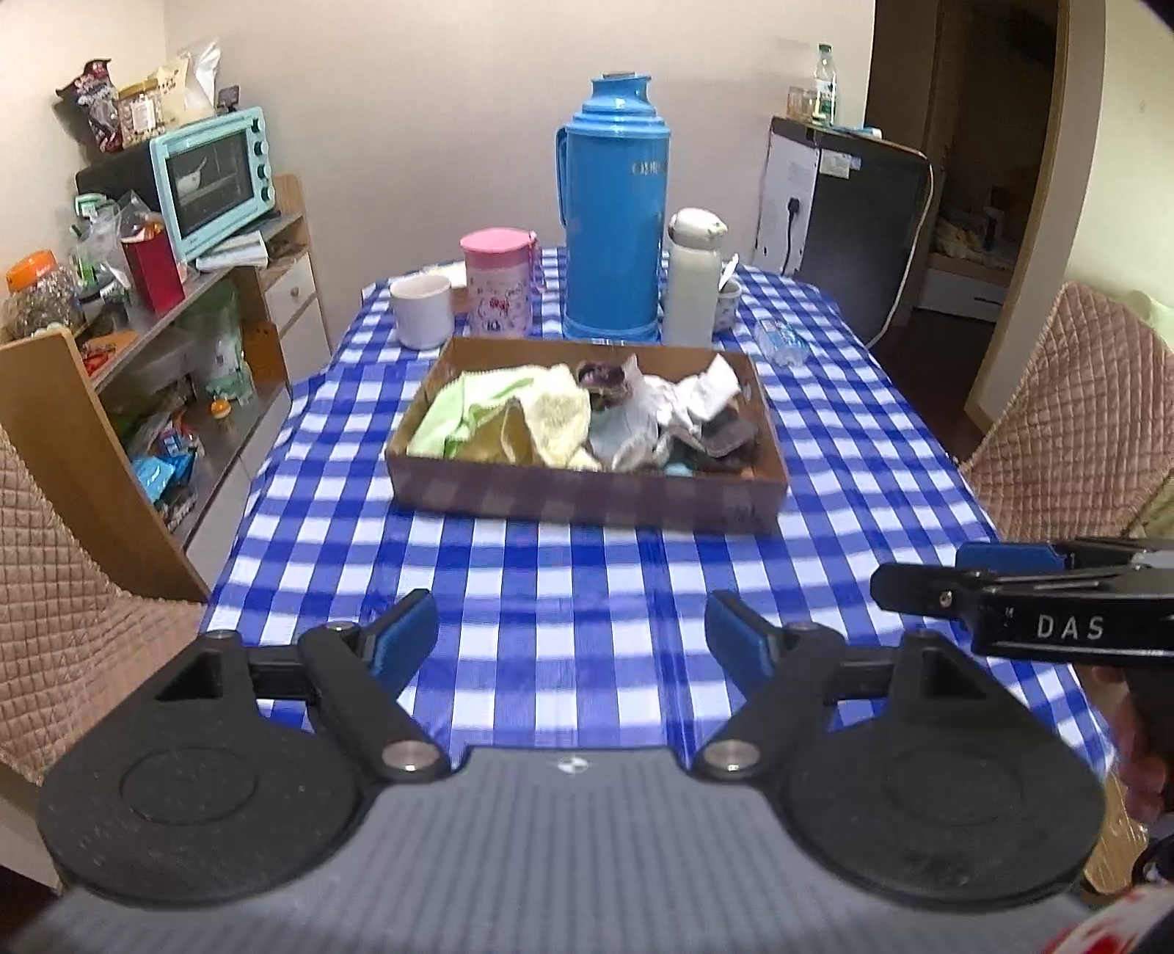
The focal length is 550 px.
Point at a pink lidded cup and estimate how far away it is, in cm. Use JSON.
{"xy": [500, 283], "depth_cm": 66.0}
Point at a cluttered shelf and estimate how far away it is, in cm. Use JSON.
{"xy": [221, 272], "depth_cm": 90.1}
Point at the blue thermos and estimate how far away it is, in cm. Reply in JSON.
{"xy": [613, 206], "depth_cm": 58.8}
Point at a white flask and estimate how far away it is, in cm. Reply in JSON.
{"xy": [694, 279], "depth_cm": 63.1}
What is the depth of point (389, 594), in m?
0.411
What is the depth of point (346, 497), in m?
0.495
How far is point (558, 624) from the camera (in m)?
0.397
